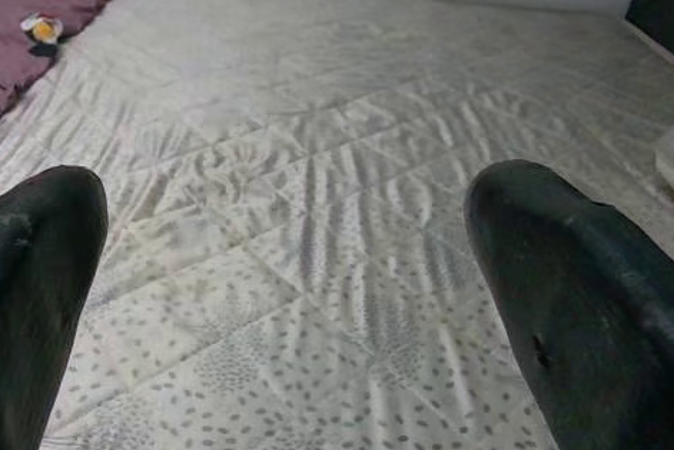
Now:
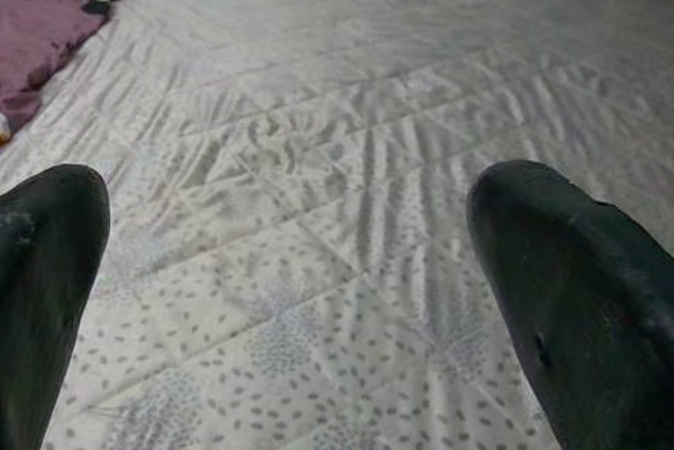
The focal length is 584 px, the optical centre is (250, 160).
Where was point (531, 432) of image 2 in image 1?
[464, 430]
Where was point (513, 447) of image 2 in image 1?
[448, 445]
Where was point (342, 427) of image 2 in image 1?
[289, 438]
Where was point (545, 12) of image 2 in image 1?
[471, 43]
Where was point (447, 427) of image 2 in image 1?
[387, 431]
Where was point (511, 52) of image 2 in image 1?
[441, 81]
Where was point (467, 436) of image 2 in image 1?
[405, 438]
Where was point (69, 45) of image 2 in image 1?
[17, 87]
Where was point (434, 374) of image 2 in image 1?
[374, 383]
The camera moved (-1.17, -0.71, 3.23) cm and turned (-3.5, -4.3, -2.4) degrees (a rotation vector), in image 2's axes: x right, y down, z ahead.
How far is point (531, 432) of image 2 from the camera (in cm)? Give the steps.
Same point in image 1: (464, 430)
Lens distortion: small
Corrected for the turn = (464, 430) rotated by (3.5, 4.3, 2.4) degrees = (498, 405)
Shift in x = 498 − 531 = -33 px
Pixels from centre = 498 − 250 = 248 px
Depth = (focal length × move right − pixels from centre × move ahead) / shift = (584 × (-1.17) − 248 × 3.23) / (-33) = (-683.28 − 801.04) / (-33) = -1484.32 / (-33) = 45.0 cm
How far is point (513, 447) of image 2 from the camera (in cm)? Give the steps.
Same point in image 1: (448, 445)
Lens distortion: small
Corrected for the turn = (448, 445) rotated by (3.5, 4.3, 2.4) degrees = (480, 418)
Shift in x = 480 − 513 = -33 px
Pixels from centre = 480 − 250 = 230 px
Depth = (focal length × move right − pixels from centre × move ahead) / shift = (584 × (-1.17) − 230 × 3.23) / (-33) = (-683.28 − 742.9) / (-33) = -1426.18 / (-33) = 43.2 cm
